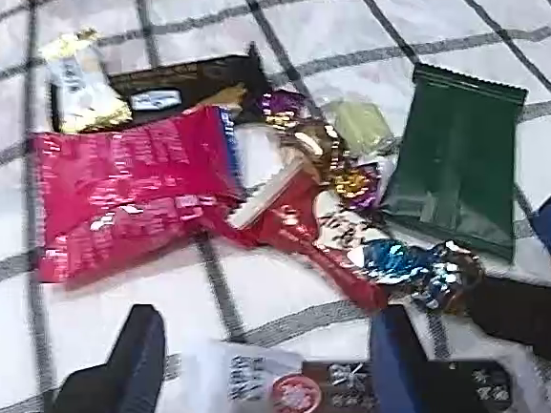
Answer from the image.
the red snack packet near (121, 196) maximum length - 6.6 centimeters
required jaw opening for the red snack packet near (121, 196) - 4.2 centimeters
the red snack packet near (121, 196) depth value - 18.3 centimeters
